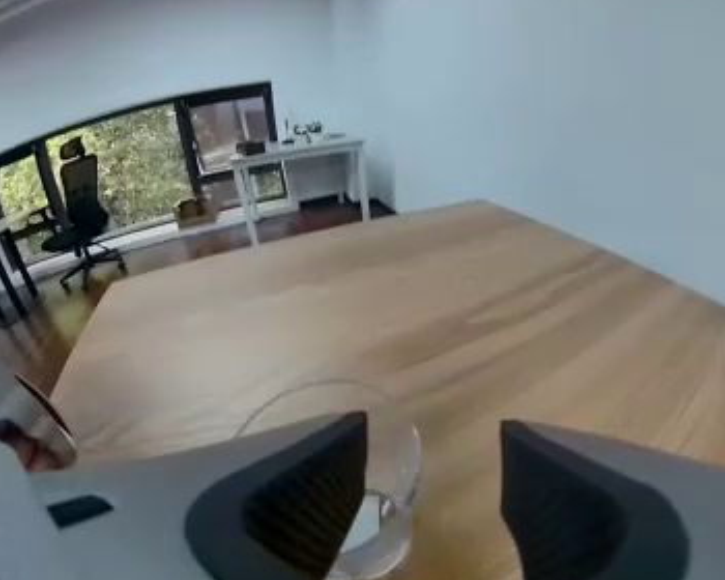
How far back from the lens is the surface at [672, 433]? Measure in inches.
Roughly 6.2 inches from the viewpoint.
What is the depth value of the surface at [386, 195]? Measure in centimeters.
Estimated at 247.3 centimeters.
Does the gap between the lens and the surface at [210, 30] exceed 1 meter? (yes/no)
Yes
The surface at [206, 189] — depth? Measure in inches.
The depth is 118.9 inches.
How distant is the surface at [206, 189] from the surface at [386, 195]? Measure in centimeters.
They're about 188.2 centimeters apart.
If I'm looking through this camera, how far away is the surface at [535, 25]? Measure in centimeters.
Estimated at 78.3 centimeters.
